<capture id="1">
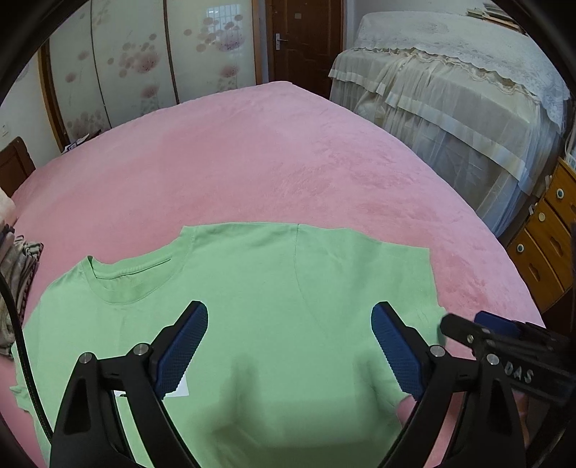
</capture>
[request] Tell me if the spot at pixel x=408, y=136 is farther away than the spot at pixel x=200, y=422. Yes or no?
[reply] yes
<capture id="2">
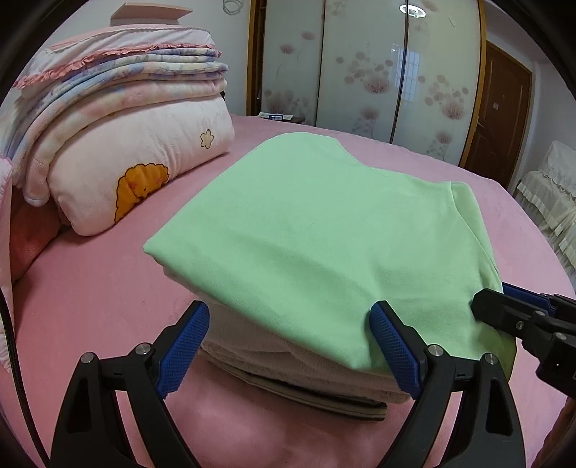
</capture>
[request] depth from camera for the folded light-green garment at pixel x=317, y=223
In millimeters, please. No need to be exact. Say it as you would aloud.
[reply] one hundred forty-three millimetres
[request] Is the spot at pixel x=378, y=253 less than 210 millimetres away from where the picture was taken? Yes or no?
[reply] yes
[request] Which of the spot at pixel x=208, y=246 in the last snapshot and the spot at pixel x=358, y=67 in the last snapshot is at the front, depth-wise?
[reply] the spot at pixel x=208, y=246 in the last snapshot
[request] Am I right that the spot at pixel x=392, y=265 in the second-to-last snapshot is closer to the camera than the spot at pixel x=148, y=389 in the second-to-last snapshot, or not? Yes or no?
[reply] no
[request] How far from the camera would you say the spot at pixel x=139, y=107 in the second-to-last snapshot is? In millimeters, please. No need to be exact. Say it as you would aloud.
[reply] one thousand two hundred ninety millimetres
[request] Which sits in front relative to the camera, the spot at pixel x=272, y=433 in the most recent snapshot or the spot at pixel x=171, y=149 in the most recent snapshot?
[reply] the spot at pixel x=272, y=433 in the most recent snapshot
